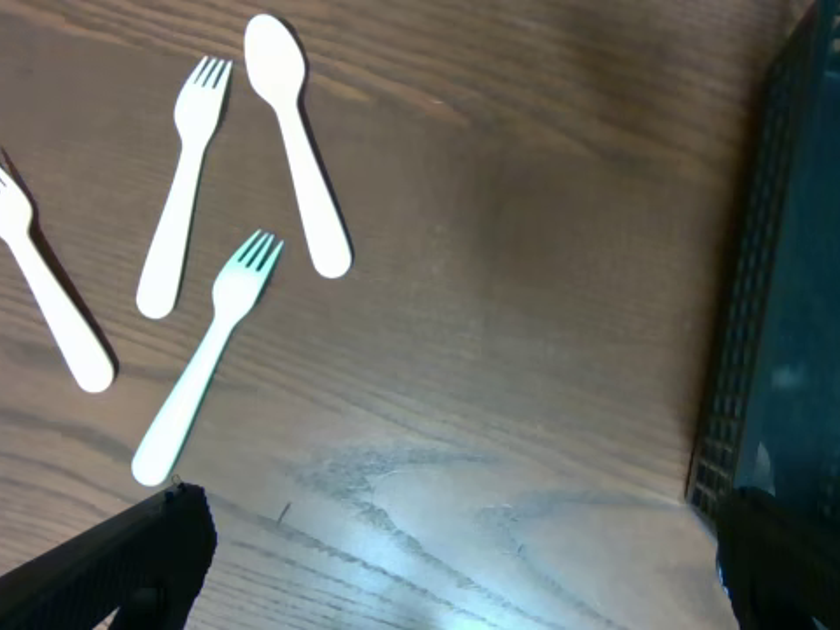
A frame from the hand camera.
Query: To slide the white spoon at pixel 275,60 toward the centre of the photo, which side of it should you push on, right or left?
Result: Left.
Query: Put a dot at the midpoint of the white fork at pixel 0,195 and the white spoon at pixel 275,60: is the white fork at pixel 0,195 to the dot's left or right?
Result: Left.
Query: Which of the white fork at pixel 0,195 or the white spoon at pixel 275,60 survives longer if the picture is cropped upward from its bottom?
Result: The white spoon.
